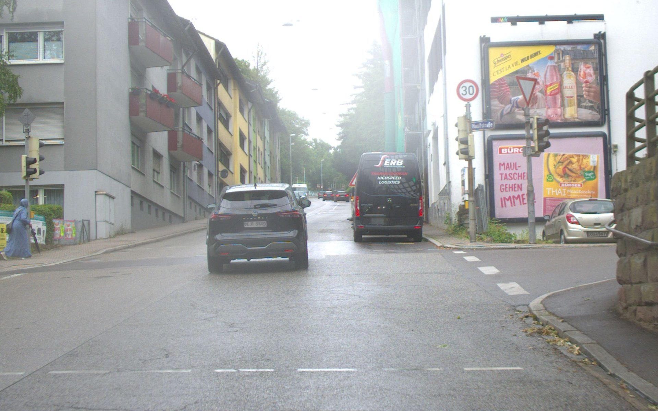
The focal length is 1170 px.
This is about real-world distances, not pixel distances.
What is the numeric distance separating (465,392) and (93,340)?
500 cm

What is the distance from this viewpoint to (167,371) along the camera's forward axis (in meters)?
10.1

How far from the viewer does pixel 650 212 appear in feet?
38.5

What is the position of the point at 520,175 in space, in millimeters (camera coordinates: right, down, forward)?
(6244, -827, 37899)

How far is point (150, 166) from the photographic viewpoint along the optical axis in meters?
49.3

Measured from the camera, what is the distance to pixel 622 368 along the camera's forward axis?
10015mm

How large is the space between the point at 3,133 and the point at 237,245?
73.3 ft

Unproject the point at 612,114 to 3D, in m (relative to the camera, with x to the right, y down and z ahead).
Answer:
(9.24, -2.81, 38.00)

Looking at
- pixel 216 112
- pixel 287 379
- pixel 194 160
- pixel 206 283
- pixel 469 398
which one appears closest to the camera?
pixel 469 398

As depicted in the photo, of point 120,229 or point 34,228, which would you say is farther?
point 120,229

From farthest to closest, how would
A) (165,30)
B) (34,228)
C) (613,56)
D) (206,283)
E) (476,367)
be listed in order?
(165,30)
(613,56)
(34,228)
(206,283)
(476,367)

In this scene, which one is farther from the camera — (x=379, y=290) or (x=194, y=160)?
(x=194, y=160)

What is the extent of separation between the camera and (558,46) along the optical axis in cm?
3835

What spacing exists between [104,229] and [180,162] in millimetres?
16682

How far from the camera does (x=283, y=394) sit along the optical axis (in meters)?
8.91

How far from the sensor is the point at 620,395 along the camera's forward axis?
8.73 meters

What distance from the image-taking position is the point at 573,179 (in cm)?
3781

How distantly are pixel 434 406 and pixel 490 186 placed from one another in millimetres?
26574

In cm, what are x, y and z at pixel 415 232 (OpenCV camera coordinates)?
(255, 88, 3391)

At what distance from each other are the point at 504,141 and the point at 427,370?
28.6m

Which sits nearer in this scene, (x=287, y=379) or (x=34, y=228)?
(x=287, y=379)

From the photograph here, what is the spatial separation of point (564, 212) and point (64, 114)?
18023 mm

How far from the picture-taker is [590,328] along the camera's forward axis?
468 inches
